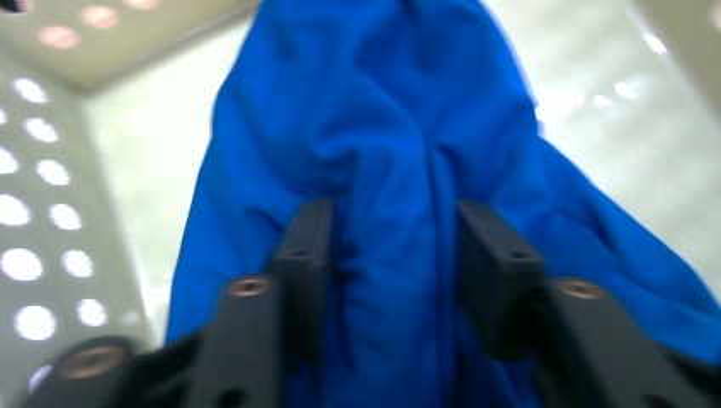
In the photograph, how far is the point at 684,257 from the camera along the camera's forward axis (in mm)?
108

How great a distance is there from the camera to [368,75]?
109 millimetres

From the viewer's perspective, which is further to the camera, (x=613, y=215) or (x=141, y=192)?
(x=141, y=192)

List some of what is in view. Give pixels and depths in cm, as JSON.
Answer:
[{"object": "blue cloth", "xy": [391, 145], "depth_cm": 10.1}]

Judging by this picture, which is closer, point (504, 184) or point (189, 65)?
point (504, 184)

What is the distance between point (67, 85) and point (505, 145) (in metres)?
0.159

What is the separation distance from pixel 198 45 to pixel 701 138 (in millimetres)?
175

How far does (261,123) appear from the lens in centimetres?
11.1

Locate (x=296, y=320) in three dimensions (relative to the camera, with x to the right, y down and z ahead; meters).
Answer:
(-0.013, 0.023, 0.073)

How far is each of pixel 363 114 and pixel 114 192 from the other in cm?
10.0

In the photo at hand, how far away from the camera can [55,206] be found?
113 mm

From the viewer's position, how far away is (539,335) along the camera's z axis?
67 millimetres

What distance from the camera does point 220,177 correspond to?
0.108m

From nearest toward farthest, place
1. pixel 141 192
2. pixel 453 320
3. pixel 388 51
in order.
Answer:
pixel 453 320 < pixel 388 51 < pixel 141 192

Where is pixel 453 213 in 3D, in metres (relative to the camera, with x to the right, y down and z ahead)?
(0.024, 0.002, 0.097)

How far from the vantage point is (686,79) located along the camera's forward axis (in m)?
0.116

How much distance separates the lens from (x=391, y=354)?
0.289 ft

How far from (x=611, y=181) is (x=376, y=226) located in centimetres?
7.8
